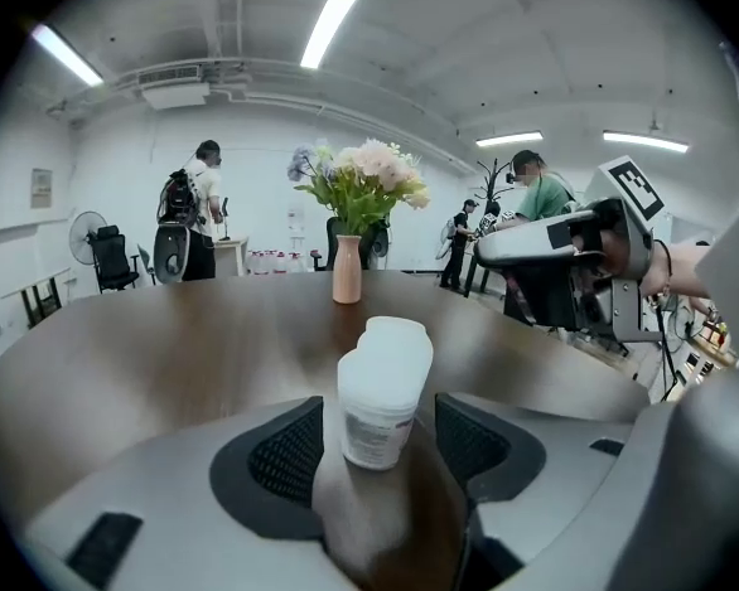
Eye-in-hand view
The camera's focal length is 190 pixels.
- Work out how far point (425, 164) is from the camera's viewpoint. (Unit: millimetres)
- That's 3551 mm.
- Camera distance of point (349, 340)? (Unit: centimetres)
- About 25.2 cm from the camera.
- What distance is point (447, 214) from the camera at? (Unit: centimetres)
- 424.3 cm.
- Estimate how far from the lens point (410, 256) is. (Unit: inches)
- It's 161.8 in away.
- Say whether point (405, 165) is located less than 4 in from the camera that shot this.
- no
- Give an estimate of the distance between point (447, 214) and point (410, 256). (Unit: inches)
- Approximately 58.1 in.
